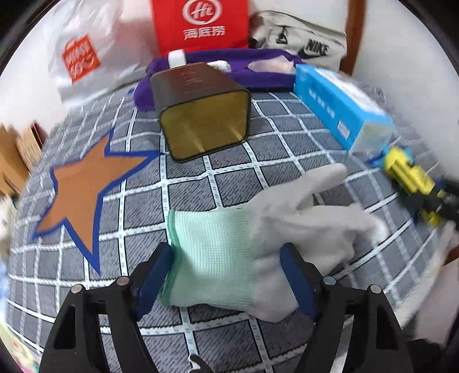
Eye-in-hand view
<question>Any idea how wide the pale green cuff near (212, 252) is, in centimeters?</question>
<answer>Looks like 5.2 cm.</answer>
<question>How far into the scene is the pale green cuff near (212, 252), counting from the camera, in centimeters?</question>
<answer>11.0 cm, roughly.</answer>
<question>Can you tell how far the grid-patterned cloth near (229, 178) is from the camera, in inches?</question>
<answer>That's 6.0 in.</answer>
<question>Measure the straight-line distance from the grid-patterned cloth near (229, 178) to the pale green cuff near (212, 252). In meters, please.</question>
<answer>They're about 0.069 m apart.</answer>
